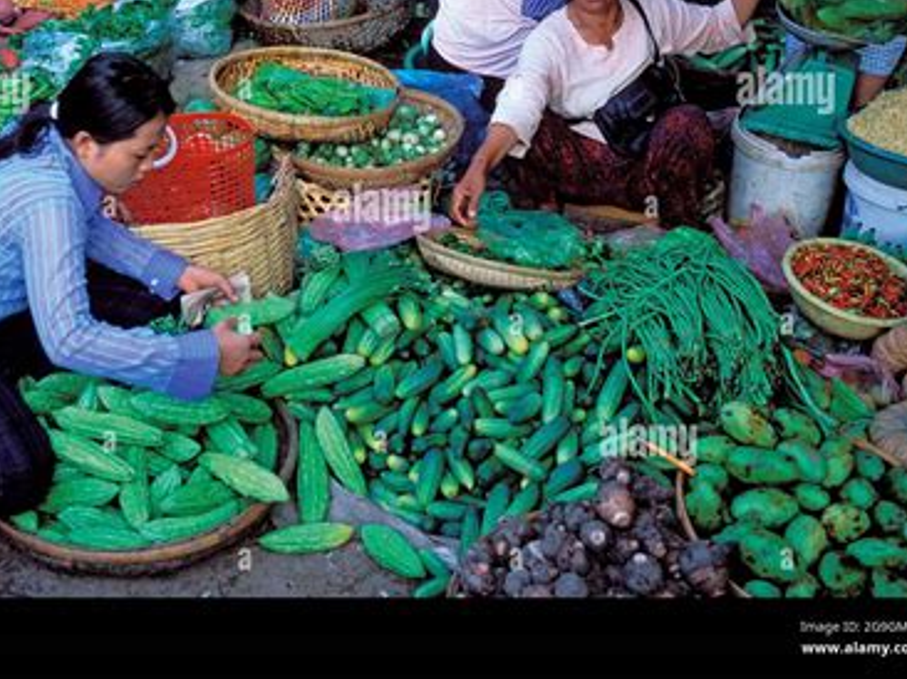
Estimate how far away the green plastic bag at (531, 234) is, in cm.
398.8
